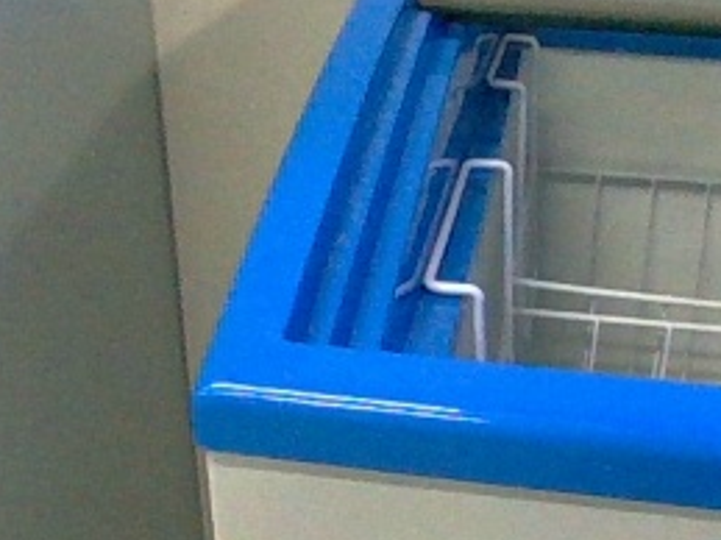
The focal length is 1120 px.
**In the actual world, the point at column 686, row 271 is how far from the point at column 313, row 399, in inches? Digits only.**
22.8

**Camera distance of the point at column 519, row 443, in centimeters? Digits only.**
28.7

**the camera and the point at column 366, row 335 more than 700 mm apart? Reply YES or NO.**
NO

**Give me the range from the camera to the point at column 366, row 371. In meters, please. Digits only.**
0.305

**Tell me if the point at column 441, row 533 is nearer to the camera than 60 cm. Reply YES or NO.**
YES

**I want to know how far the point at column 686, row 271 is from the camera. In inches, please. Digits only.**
32.2

